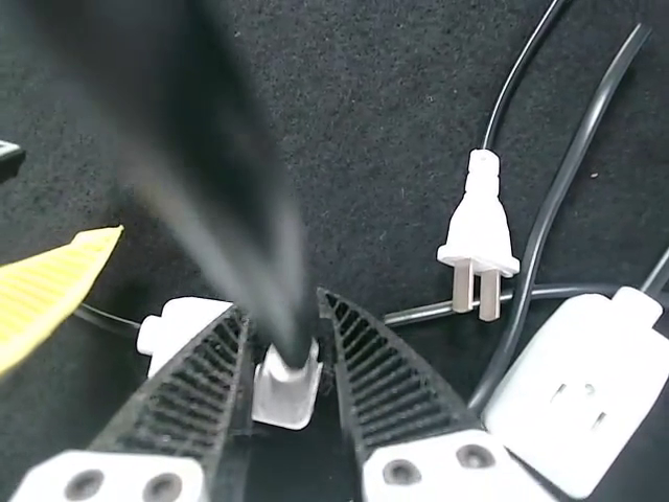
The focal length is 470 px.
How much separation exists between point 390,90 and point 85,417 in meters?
0.154

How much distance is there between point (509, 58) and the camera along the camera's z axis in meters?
0.160

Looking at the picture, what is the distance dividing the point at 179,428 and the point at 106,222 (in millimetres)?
109

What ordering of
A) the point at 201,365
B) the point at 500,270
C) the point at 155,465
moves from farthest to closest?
the point at 500,270 > the point at 201,365 > the point at 155,465

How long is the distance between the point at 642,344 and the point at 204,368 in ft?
0.361

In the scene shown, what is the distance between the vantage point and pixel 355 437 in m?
0.086

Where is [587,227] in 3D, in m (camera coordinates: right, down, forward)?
(0.078, -0.008, 0.152)

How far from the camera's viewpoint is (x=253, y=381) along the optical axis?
111mm

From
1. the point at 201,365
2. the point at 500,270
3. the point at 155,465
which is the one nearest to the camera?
the point at 155,465

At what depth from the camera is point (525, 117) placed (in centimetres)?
15.8

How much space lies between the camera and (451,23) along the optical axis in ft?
0.530

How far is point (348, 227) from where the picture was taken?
0.516 feet

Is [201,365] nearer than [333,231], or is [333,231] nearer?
[201,365]

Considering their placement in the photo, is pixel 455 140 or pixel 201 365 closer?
pixel 201 365

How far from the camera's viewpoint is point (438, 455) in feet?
0.256

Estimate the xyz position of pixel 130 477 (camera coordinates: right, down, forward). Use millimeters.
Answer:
(-33, 34, 72)

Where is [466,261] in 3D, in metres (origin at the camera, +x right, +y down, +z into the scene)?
(0.036, 0.003, 0.139)

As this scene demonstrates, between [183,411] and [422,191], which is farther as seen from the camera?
[422,191]

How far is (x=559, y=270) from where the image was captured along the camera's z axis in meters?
0.151

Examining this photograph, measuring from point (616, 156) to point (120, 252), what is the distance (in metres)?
0.171

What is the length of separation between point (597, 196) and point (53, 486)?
15.9 cm

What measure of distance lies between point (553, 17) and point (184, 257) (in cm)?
15.1

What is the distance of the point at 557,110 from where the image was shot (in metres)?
0.157
